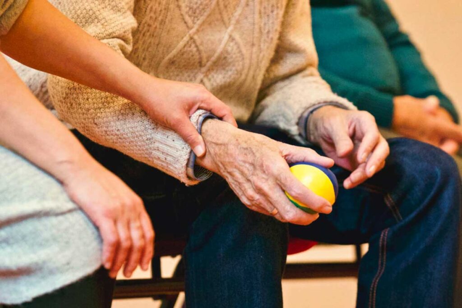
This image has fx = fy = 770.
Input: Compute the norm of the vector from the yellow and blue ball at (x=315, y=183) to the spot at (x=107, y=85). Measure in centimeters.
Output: 25.6
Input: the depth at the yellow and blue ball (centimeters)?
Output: 82.1
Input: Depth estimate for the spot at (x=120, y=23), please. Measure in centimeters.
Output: 91.5
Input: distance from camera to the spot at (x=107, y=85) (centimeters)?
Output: 86.7
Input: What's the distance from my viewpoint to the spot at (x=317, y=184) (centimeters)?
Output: 82.3
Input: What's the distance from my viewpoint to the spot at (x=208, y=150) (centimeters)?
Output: 87.2
